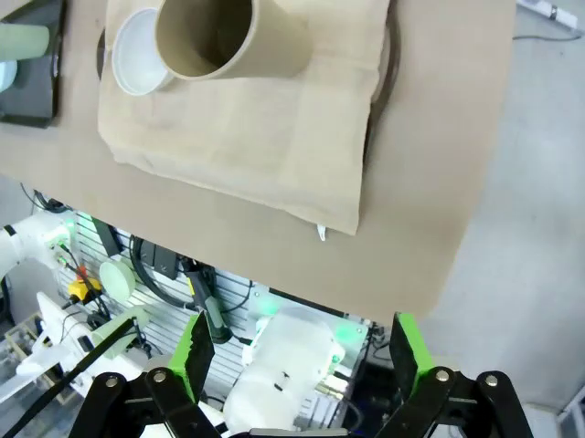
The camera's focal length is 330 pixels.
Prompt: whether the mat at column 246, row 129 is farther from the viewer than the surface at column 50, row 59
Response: nope

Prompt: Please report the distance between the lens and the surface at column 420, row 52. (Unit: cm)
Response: 28.9

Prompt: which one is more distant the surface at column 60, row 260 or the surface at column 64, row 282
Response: surface at column 64, row 282

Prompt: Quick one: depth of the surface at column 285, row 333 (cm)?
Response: 58.3

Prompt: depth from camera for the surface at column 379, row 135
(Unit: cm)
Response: 33.5

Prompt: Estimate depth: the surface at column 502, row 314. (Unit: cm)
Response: 125.6

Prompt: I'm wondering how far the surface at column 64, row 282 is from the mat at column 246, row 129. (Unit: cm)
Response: 101.4

